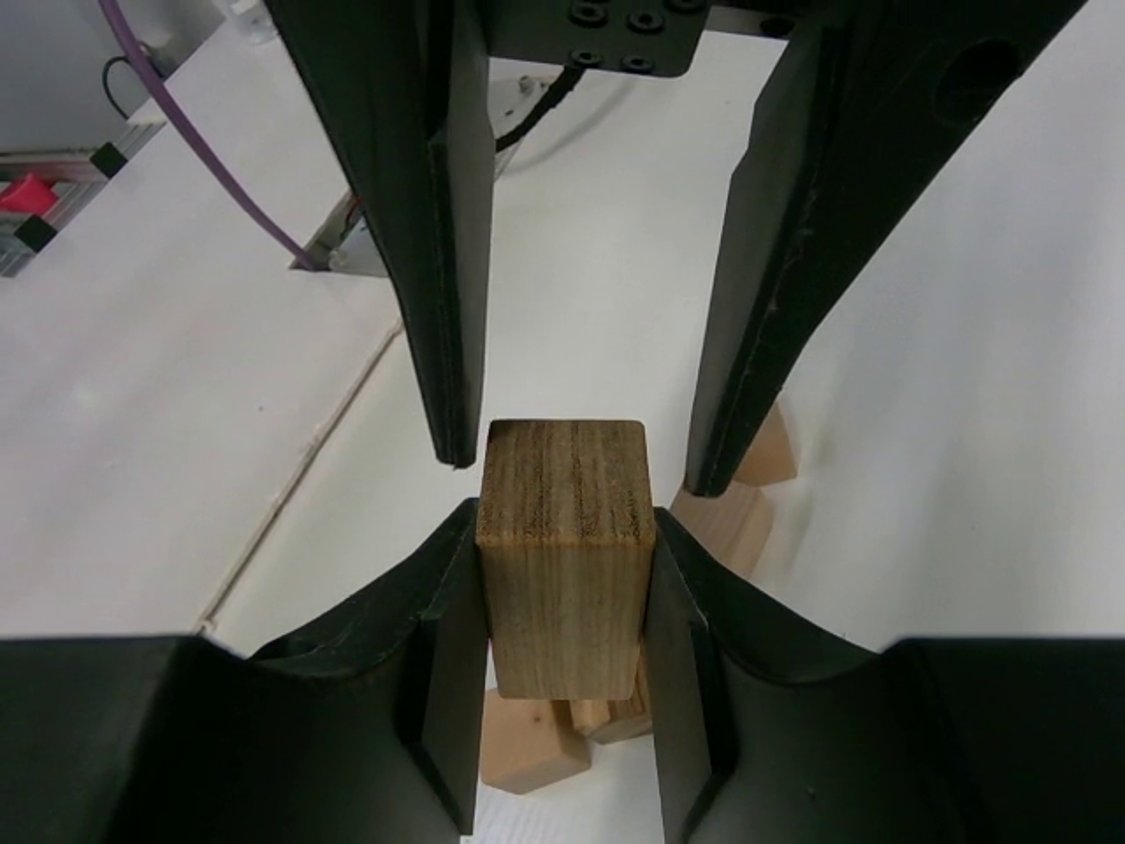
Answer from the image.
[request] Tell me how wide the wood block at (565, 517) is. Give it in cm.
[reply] 2.9 centimetres
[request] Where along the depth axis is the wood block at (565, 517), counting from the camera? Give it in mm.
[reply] 116 millimetres
